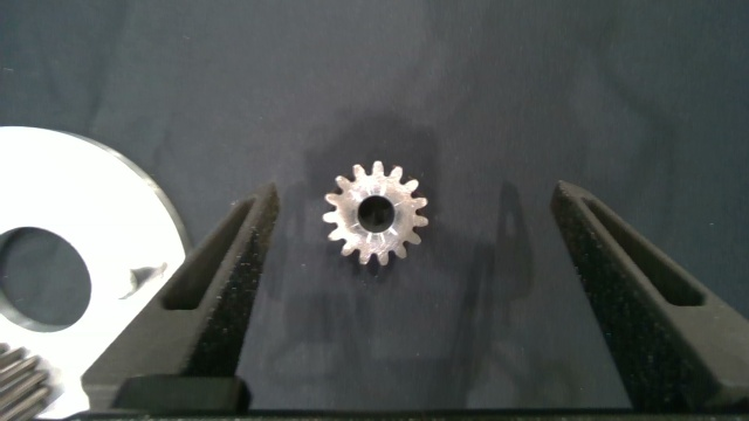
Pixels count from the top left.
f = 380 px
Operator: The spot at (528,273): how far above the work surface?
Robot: 0.0 cm.
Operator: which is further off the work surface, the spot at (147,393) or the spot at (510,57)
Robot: The spot at (147,393).
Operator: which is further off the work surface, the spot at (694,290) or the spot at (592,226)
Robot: The spot at (694,290).
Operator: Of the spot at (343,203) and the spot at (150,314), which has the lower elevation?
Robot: The spot at (343,203).
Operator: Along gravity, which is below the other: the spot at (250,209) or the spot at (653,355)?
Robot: The spot at (250,209).
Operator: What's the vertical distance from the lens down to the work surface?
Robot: 17.5 cm.
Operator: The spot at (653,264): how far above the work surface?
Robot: 8.7 cm.
